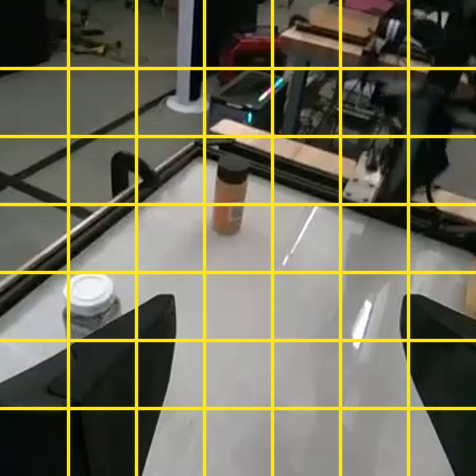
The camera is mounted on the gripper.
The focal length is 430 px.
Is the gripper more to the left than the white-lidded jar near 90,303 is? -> No.
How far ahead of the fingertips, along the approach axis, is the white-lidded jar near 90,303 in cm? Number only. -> 24.2
